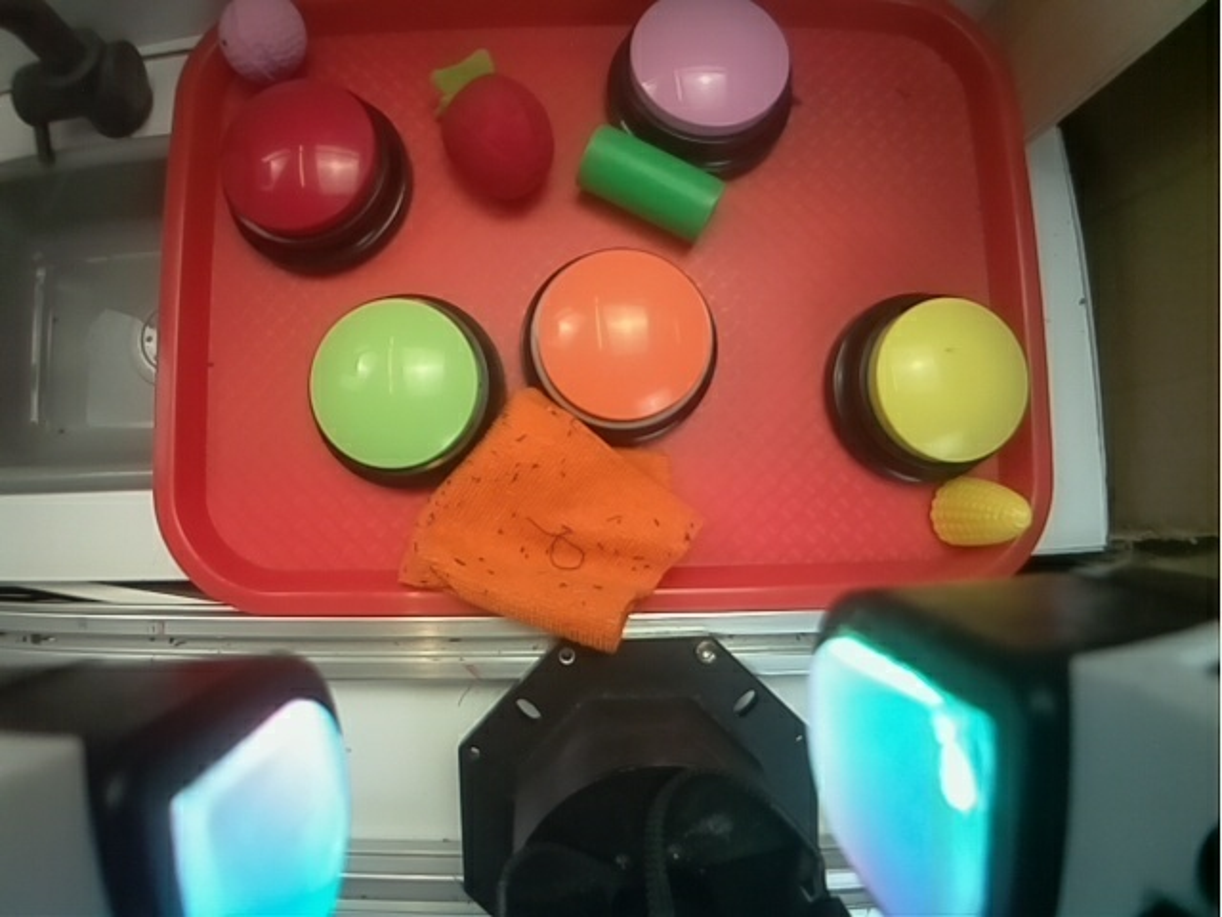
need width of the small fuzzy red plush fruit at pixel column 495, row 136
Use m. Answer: My estimate is 0.046 meters.
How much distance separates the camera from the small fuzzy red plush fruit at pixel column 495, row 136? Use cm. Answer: Maybe 26.4 centimeters.
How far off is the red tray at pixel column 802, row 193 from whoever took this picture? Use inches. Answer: Roughly 11.8 inches from the viewpoint.
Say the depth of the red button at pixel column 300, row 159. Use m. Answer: Around 0.262 meters.
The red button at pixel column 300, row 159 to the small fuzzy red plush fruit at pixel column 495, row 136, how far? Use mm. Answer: About 84 millimeters, straight-line.
